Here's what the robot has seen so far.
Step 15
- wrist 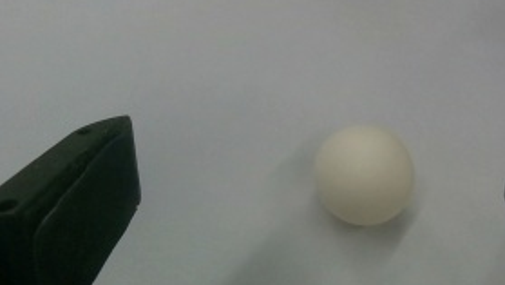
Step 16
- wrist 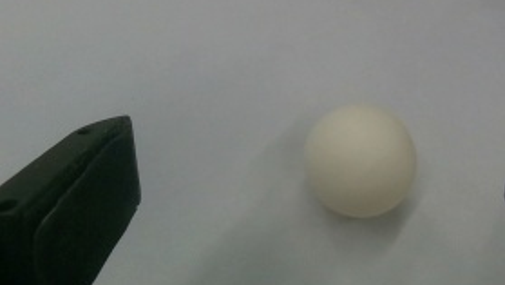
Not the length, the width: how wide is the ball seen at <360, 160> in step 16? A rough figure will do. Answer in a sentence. The width of the ball seen at <360, 160> in step 16 is 4 cm.
